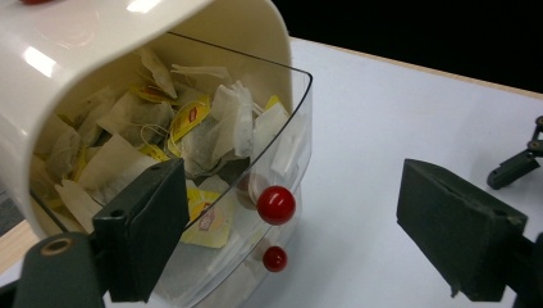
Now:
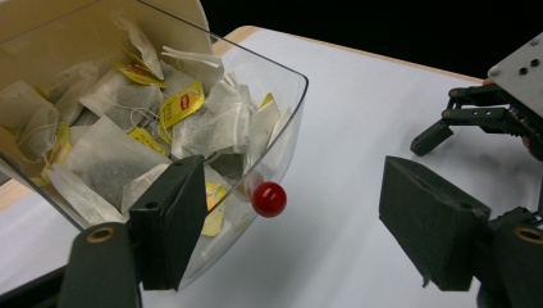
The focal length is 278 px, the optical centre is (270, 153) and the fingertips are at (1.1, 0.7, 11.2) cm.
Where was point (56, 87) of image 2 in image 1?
[80, 114]
